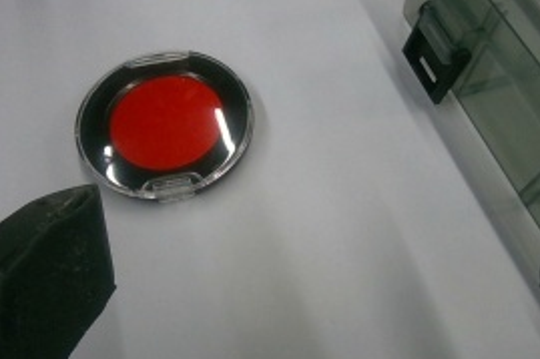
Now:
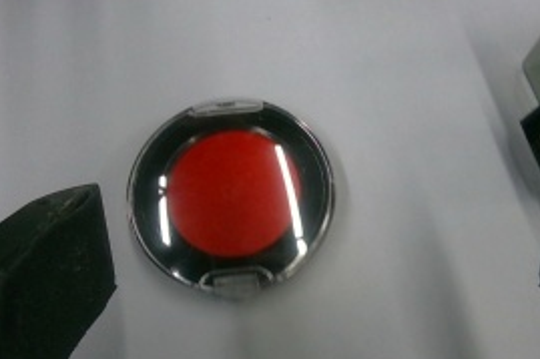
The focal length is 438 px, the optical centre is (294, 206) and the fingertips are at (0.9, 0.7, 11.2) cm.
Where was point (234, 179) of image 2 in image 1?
[168, 111]
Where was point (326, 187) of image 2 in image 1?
[246, 108]
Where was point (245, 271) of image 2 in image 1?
[180, 176]
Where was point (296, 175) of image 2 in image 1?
[221, 104]
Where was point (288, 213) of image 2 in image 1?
[216, 131]
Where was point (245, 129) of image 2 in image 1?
[175, 74]
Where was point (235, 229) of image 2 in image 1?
[171, 148]
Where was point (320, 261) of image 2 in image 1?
[246, 168]
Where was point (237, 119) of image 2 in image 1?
[168, 66]
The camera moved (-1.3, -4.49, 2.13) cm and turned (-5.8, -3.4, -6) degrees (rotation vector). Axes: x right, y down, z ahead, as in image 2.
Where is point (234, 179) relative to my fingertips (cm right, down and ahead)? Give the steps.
Same point in image 1: (168, 111)
Lens distortion: small
Without the rotation = (168, 111) rotated by (5.8, 3.4, 6) degrees = (206, 54)
Shift in y = 54 - 179 = -125 px
Pixels from centre = 54 - 206 = -152 px
Depth = (focal length * move down - pixels from centre * move ahead) / shift = (438 * (-4.49) - (-152) * 2.13) / (-125) = (-1966.62 - (-323.76)) / (-125) = -1642.86 / (-125) = 13.1 cm
Right of the camera = (x - centre x) * depth / focal length = (234 - 294) * 13.1 / 438 = -1.8 cm
Down from the camera = (y - centre y) * depth / focal length = (179 - 206) * 13.1 / 438 = -0.8 cm
From the fingertips = (right, down, depth) - fingertips = (-1.8, -0.8, 13.1) - (0.9, 0.7, 11.2) = (-2.7, -1.5, 1.9) cm
Between the fingers? no
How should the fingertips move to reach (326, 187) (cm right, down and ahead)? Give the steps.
Same point in image 1: (246, 108)
Lens distortion: small
Without the rotation = (246, 108) rotated by (5.8, 3.4, 6) degrees = (284, 57)
Shift in y = 57 - 187 = -130 px
Pixels from centre = 57 - 206 = -149 px
Depth = (focal length * move down - pixels from centre * move ahead) / shift = (438 * (-4.49) - (-149) * 2.13) / (-130) = (-1966.62 - (-317.37)) / (-130) = -1649.25 / (-130) = 12.7 cm
Right of the camera = (x - centre x) * depth / focal length = (326 - 294) * 12.7 / 438 = 0.9 cm
Down from the camera = (y - centre y) * depth / focal length = (187 - 206) * 12.7 / 438 = -0.6 cm
From the fingertips = (right, down, depth) - fingertips = (0.9, -0.6, 12.7) - (0.9, 0.7, 11.2) = (0.0, -1.3, 1.5) cm
Between the fingers? no
